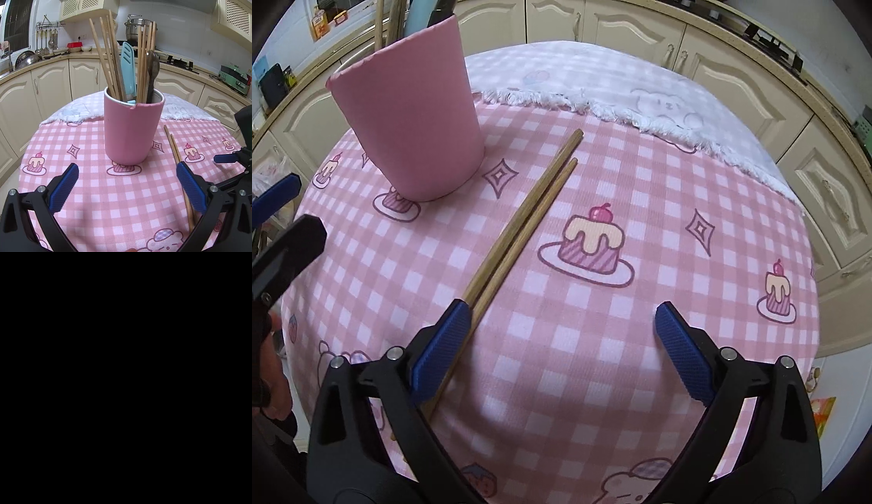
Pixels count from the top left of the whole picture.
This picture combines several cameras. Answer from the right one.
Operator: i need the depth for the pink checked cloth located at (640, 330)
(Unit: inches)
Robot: It's roughly 4.6 in from the lens.
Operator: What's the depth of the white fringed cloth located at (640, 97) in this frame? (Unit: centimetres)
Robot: Close to 20.7 cm.
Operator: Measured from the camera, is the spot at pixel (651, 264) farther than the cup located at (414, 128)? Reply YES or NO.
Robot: YES.
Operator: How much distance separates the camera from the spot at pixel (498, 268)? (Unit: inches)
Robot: Roughly 5.0 in.
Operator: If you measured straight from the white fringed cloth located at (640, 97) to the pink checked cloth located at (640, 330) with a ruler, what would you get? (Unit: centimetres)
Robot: Looks like 21.8 cm.
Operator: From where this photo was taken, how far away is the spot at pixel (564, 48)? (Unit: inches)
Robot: I'd estimate 10.5 in.
